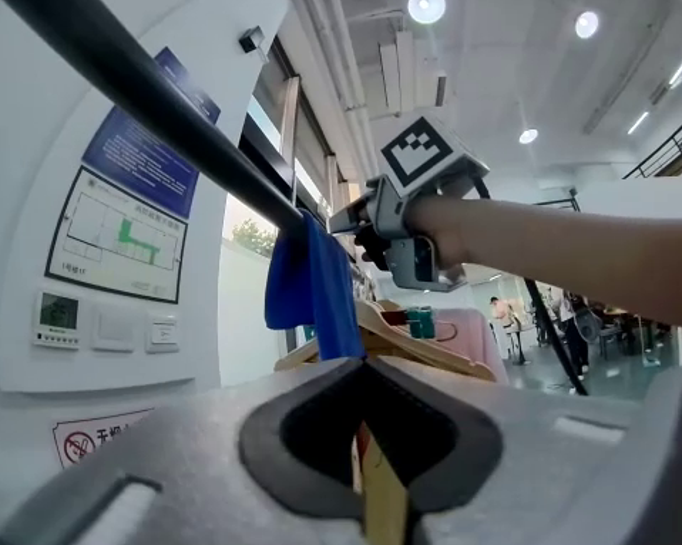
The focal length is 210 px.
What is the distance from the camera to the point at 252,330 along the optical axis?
1.225m

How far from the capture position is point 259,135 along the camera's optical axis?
131.4cm

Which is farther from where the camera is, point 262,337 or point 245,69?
point 262,337

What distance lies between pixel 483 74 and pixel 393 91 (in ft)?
5.797

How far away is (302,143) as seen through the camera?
2647 mm

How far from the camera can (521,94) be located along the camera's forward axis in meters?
2.631

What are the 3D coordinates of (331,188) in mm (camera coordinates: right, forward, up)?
(-198, 3708, 1513)

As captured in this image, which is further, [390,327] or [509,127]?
[509,127]

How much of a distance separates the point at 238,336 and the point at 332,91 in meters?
3.533

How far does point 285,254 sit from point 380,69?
419.7 centimetres

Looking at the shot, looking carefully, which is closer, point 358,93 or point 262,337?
point 262,337

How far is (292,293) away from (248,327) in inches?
44.94

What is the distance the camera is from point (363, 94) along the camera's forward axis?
9.410 feet

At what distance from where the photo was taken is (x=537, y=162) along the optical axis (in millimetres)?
4021

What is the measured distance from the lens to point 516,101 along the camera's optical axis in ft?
9.257

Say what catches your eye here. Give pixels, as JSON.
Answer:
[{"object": "tan hangers", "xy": [405, 339]}]

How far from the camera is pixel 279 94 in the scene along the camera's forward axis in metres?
2.094

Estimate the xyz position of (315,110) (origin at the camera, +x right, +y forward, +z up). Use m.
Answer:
(-0.469, 2.925, 2.593)
